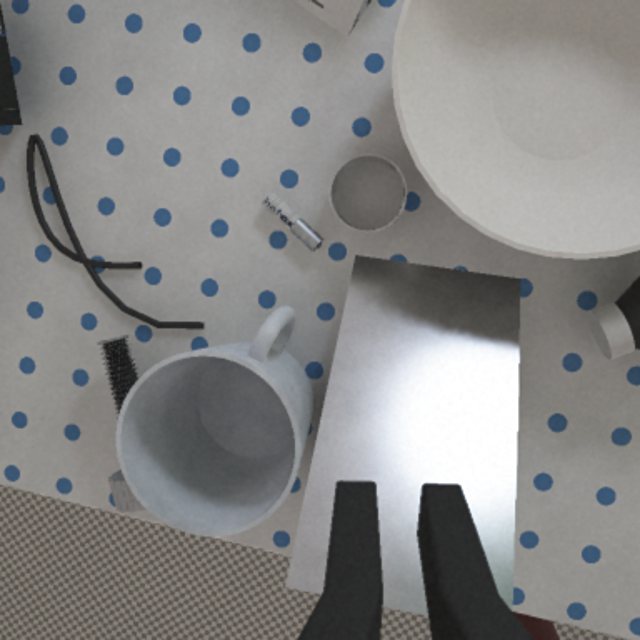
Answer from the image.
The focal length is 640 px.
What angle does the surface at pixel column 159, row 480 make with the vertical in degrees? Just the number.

4

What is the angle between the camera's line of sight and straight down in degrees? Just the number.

9

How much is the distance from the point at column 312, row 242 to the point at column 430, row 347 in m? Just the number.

0.098

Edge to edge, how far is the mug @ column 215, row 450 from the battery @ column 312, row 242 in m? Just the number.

0.044

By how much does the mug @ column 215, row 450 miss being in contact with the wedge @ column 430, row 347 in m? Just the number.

0.005

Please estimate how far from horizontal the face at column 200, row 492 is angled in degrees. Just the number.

86

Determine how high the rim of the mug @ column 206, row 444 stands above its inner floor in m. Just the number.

0.098

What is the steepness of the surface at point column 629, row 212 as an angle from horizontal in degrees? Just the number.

48

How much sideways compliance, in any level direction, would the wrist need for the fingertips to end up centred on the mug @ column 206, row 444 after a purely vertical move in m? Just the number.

0.104

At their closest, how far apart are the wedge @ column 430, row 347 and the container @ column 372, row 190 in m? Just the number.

0.015

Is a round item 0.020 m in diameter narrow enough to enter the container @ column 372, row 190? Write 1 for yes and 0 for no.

1

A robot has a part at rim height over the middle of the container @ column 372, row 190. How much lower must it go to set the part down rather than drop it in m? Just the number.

0.015

